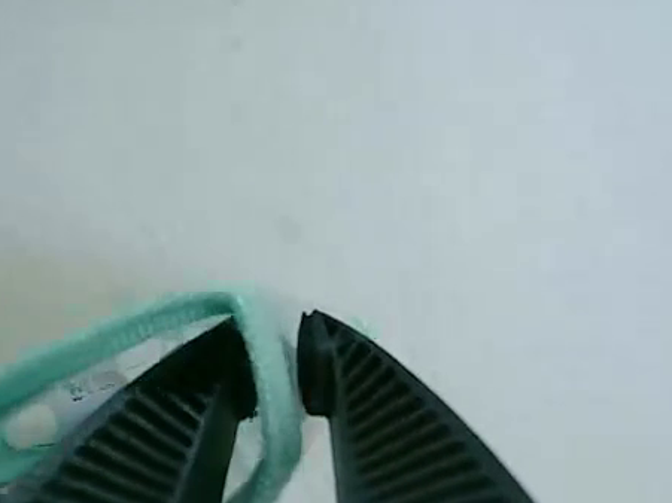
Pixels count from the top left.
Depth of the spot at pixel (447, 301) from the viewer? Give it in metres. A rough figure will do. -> I'd estimate 0.29 m.
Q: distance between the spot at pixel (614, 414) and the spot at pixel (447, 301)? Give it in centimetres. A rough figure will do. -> ~9 cm
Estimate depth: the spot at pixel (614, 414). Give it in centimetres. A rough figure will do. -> Around 29 cm.
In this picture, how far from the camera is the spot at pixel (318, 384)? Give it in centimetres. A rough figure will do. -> 13 cm, roughly.
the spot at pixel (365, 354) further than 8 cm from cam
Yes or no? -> yes
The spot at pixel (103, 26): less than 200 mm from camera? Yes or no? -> no
